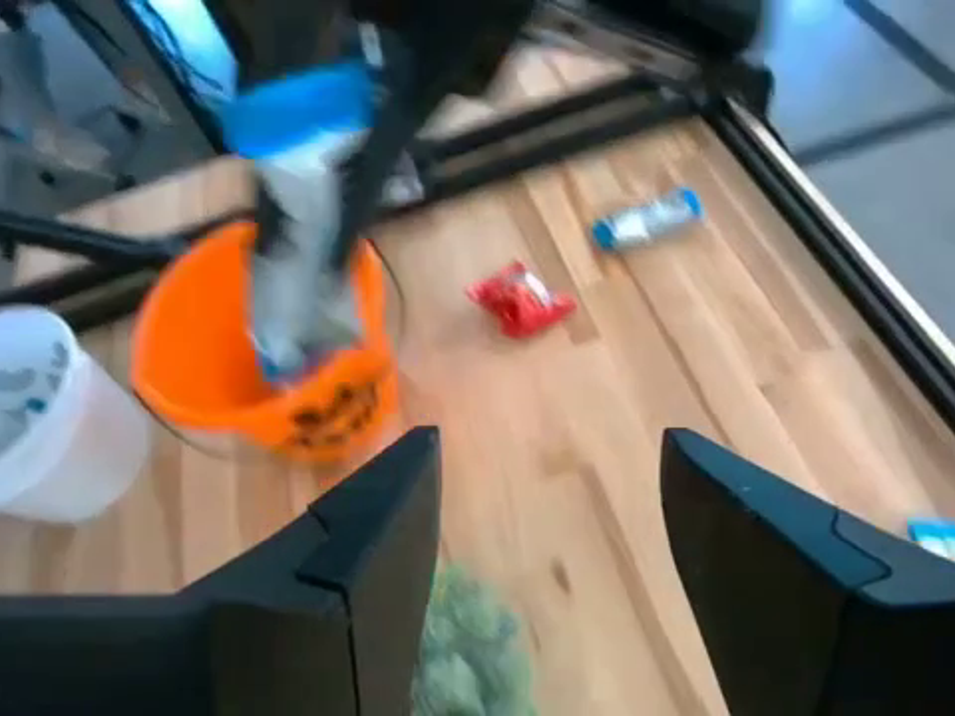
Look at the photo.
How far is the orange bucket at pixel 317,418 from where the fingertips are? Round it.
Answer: 32 centimetres
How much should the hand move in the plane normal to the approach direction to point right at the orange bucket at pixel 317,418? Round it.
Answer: 13 centimetres to the left; 12 centimetres down
